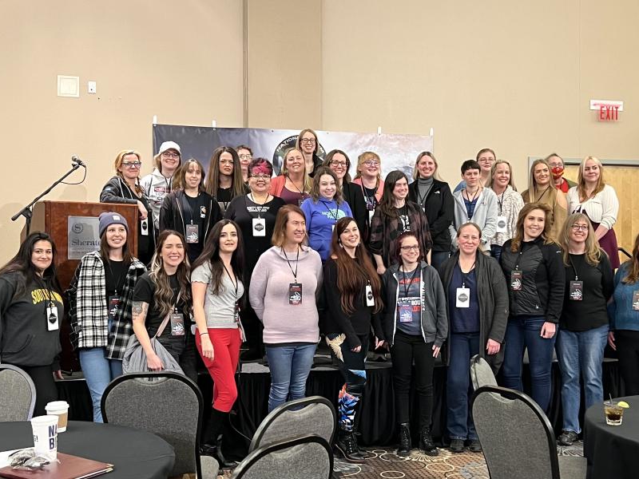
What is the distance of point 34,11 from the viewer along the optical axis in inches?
260

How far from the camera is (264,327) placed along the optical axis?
4151mm

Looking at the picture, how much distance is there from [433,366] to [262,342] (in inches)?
46.3

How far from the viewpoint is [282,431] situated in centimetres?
241

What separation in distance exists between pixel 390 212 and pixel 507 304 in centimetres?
100

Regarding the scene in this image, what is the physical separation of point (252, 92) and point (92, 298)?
11.7ft

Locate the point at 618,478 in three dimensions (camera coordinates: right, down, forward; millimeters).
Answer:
(1180, 944, 2684)

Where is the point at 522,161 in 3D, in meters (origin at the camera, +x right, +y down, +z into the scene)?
(2.28, -0.87, 7.66)

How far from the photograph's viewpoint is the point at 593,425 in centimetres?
288

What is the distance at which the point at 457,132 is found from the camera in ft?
24.7

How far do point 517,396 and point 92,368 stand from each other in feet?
7.95

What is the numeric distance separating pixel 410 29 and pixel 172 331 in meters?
4.85

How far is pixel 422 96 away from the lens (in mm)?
7496

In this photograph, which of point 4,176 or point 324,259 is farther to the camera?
point 4,176

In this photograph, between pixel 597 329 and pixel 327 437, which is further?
pixel 597 329

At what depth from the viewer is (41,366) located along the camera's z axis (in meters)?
3.76

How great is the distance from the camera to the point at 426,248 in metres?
4.81

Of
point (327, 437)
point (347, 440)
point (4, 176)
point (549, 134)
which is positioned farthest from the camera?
point (549, 134)

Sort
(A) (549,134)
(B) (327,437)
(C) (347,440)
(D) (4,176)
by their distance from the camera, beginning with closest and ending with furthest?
(B) (327,437), (C) (347,440), (D) (4,176), (A) (549,134)

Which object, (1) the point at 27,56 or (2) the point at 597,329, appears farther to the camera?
(1) the point at 27,56

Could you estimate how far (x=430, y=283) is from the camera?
14.6ft

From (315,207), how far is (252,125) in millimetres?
2538

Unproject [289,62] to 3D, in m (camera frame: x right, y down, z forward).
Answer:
(-0.31, -1.81, 7.05)
